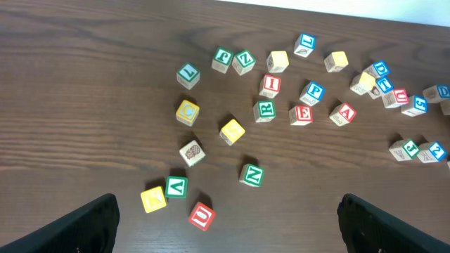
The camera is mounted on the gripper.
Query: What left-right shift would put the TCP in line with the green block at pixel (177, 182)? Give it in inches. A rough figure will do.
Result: Left by 3 in
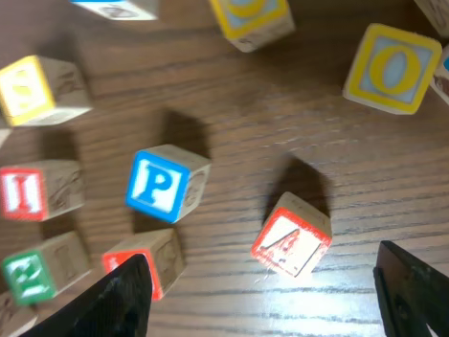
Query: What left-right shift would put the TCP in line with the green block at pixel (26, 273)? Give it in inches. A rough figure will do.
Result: Left by 5 in
